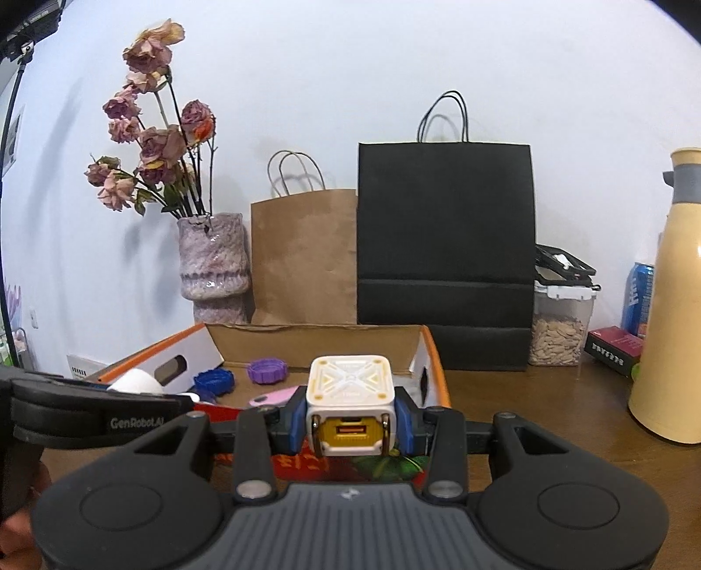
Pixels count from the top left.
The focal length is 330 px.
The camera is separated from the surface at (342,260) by 509 mm.
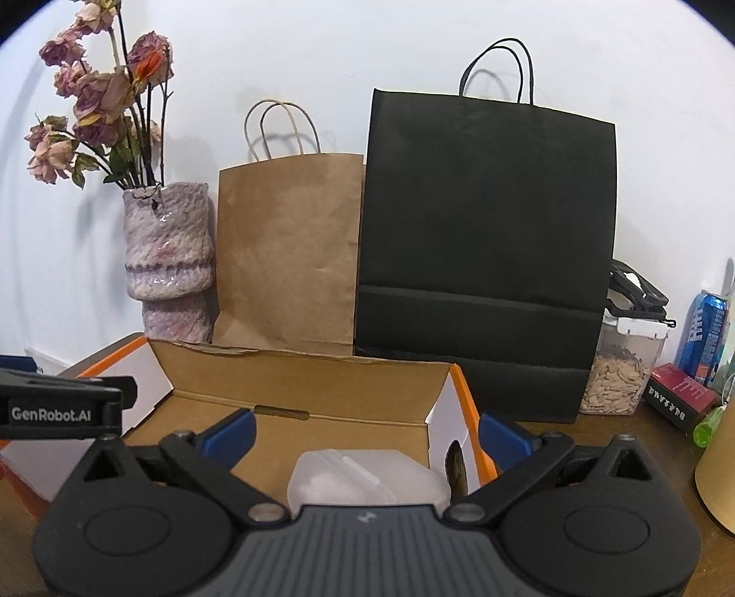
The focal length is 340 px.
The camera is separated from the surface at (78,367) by 376 mm.
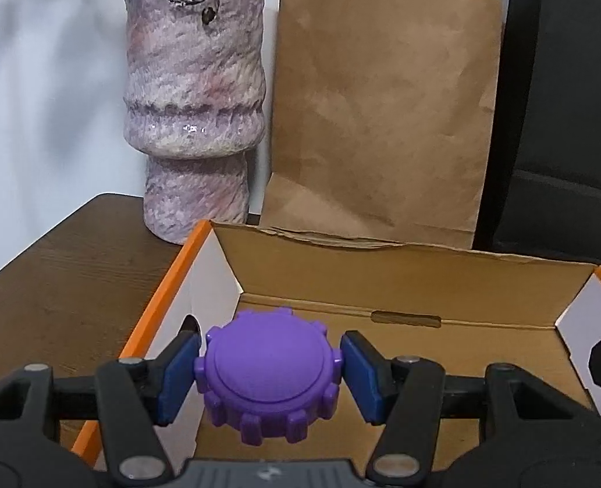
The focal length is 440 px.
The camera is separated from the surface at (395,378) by 113 mm.
